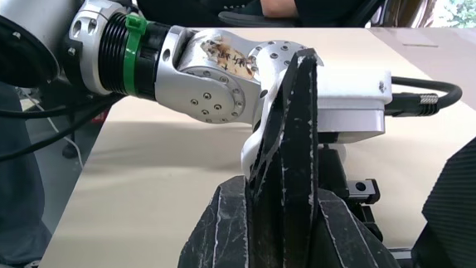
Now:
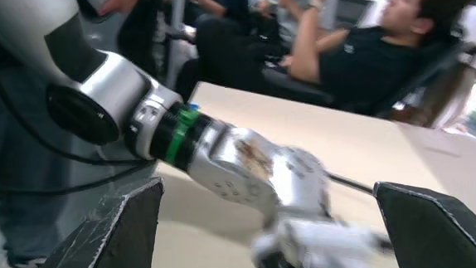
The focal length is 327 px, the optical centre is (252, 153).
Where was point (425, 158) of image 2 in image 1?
[406, 53]
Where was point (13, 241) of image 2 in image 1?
[0, 250]
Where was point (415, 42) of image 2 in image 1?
out of view
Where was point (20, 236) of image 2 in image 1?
[5, 242]
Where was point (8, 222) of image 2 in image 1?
out of view
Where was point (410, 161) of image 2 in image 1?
[391, 58]
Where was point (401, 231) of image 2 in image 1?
on the gripper
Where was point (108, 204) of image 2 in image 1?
on the gripper
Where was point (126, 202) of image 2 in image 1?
on the gripper
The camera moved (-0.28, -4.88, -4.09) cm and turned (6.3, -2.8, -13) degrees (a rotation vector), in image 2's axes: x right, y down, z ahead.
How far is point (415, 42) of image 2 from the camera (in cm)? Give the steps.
In image 1: out of view, so can't triangulate
Depth by eye ≈ 101.6 cm
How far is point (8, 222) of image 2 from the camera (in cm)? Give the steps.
In image 1: out of view, so can't triangulate
Depth by eye ≈ 82.9 cm
